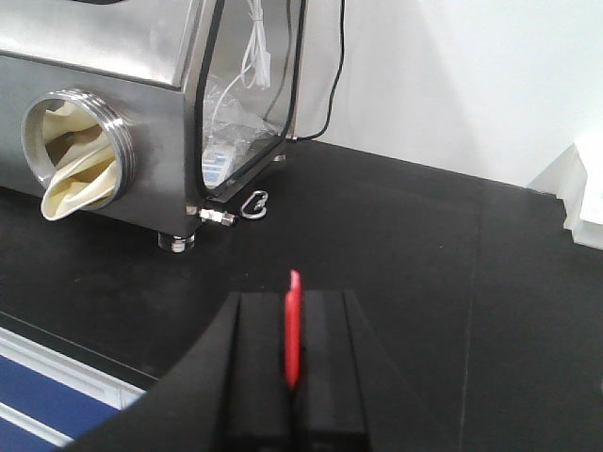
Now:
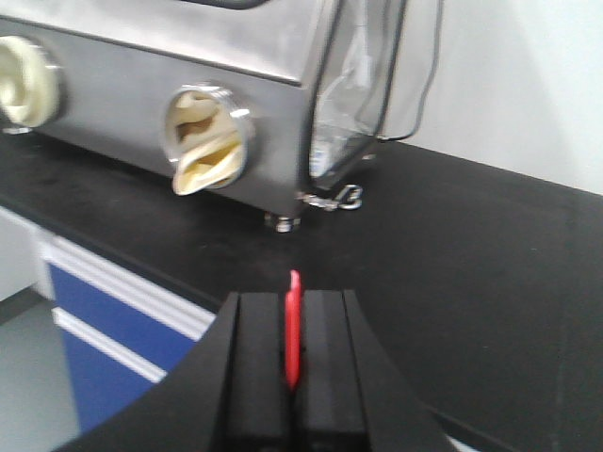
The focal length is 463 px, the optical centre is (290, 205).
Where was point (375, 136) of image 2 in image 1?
[284, 136]
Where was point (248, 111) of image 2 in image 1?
[122, 120]
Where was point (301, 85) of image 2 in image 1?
[179, 88]
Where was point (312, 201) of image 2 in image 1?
[206, 216]
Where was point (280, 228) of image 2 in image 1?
[175, 248]
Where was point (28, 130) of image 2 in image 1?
out of view
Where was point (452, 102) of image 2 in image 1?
[362, 97]
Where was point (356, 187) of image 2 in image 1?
[263, 194]
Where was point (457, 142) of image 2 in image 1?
[369, 138]
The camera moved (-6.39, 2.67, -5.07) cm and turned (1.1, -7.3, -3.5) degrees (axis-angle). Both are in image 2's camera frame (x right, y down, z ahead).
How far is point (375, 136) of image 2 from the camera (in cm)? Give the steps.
Match in image 1: (284, 136)
Lens distortion: small
Without the rotation = (284, 136) rotated by (-1.1, 7.3, 3.5) degrees = (347, 146)
Disparity in x = 347 - 375 = -28 px
Pixels from centre = 347 - 290 = 57 px
Depth = (focal length * move right - pixels from centre * move ahead) / disparity = (463 * (-6.39) - 57 * (-5.07)) / (-28) = (-2958.57 - (-288.99)) / (-28) = -2669.58 / (-28) = 95.3 cm
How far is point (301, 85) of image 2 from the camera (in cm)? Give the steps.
Match in image 1: (179, 88)
Lens distortion: small
Without the rotation = (179, 88) rotated by (-1.1, 7.3, 3.5) degrees = (247, 95)
Disparity in x = 247 - 301 = -54 px
Pixels from centre = 247 - 290 = -43 px
Depth = (focal length * move right - pixels from centre * move ahead) / disparity = (463 * (-6.39) - (-43) * (-5.07)) / (-54) = (-2958.57 - 218.01) / (-54) = -3176.58 / (-54) = 58.8 cm
